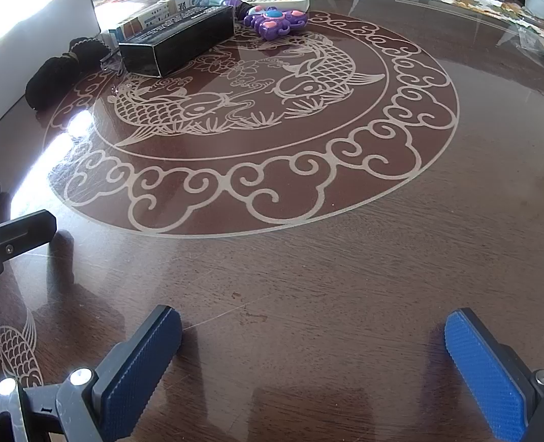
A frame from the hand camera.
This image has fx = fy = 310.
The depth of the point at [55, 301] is 129mm.
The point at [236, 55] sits 250mm from the camera.
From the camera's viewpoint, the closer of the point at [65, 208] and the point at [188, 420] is the point at [188, 420].
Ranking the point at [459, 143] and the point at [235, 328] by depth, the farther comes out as the point at [459, 143].
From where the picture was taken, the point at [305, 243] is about 135mm away.
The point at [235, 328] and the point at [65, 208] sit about 134mm from each other.
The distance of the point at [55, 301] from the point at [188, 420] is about 92mm.
